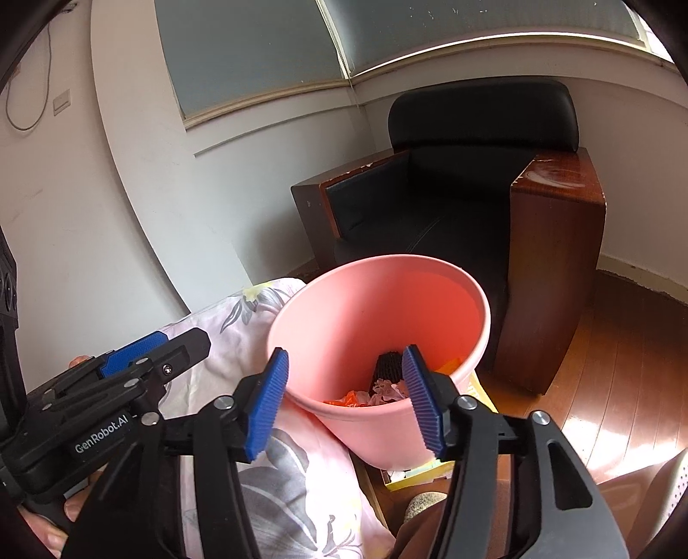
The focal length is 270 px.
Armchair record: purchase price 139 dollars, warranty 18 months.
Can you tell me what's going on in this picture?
A gripper with blue-padded jaws is held in front of a pink bucket containing a few small items, beside a floral cloth and an armchair in a room with a wooden floor.
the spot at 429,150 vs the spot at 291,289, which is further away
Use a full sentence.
Of the spot at 429,150 and the spot at 291,289, the one with the larger depth is the spot at 429,150.
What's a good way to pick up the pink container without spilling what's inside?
Grip it firmly by the rim and keep it upright as you lift.
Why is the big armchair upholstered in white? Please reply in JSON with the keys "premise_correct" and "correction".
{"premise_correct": false, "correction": "The armchair's upholstery is black, not white."}
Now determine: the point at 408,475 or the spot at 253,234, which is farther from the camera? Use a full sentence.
Of the two, the point at 408,475 and the spot at 253,234, the farther is the spot at 253,234.
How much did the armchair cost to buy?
The armchair cost 139 dollars.
